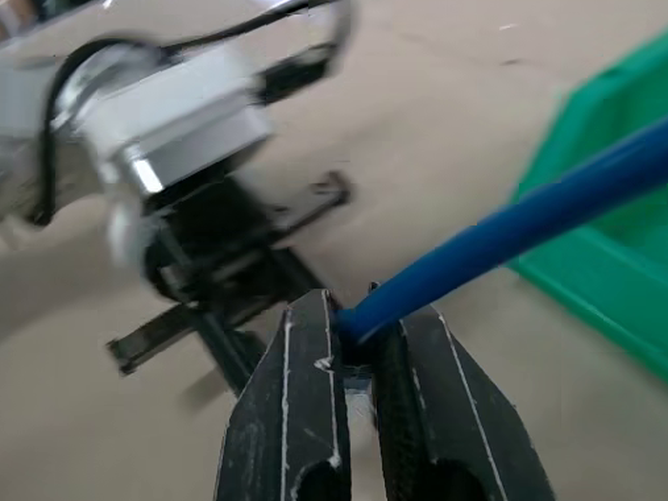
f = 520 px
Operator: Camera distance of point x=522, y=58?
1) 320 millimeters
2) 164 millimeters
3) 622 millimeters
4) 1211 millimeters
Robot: 1
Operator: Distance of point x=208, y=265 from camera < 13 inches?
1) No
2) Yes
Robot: 2
